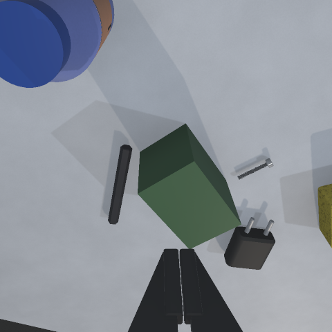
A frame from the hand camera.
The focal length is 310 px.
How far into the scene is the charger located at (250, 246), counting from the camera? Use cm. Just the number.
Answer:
29.8
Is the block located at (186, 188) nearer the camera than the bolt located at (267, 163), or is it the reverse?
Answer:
block
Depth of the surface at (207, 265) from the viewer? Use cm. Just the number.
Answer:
34.0
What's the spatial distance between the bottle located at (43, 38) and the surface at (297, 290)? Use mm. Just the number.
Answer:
378
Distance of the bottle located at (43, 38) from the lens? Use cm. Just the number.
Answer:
11.0
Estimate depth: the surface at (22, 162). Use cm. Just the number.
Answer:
26.0
